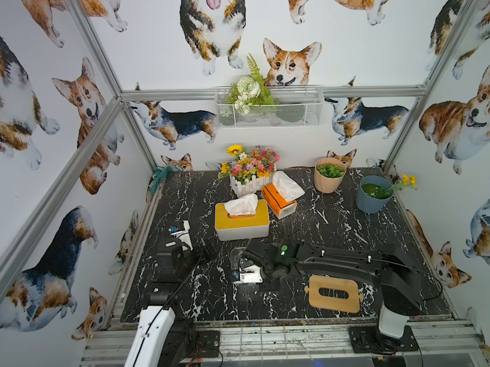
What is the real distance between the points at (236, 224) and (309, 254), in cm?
43.2
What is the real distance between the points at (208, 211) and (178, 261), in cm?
48.7
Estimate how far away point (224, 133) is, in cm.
111.7
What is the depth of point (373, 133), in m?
1.122
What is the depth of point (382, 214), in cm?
106.9
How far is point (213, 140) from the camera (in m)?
1.136
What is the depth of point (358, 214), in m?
1.073
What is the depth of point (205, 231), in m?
1.021
